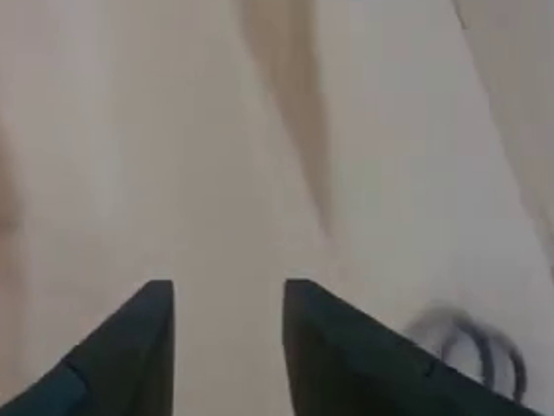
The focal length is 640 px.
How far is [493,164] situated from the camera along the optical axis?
9.02 inches

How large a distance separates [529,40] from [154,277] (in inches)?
6.60

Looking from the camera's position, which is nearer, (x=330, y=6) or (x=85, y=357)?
(x=85, y=357)

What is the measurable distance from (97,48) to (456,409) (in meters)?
0.16

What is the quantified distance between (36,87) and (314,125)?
0.09 metres

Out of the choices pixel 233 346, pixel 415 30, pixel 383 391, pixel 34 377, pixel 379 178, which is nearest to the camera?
pixel 383 391

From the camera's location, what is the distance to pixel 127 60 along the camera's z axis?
0.20 meters

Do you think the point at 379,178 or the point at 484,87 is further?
the point at 484,87

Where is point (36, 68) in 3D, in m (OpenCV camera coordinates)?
(-0.074, -0.043, 0.187)

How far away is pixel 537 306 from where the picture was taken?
0.713 feet

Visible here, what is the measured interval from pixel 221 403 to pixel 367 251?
0.213 ft

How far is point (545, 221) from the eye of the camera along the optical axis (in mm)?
228

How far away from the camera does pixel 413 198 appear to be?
0.706ft

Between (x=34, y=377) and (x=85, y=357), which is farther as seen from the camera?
(x=34, y=377)

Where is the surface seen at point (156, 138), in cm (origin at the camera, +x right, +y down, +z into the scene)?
(-3.7, -2.1, 19.2)

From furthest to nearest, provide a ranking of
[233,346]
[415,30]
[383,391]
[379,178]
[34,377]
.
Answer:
[415,30]
[379,178]
[233,346]
[34,377]
[383,391]

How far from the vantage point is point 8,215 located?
0.17 meters

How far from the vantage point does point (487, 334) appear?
0.21 meters

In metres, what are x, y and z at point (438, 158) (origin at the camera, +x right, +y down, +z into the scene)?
(0.052, -0.016, 0.223)

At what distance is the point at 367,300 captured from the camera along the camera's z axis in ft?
0.65

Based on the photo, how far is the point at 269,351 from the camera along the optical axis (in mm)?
184

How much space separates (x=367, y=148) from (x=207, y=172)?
5.5 cm

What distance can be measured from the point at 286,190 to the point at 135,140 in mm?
49
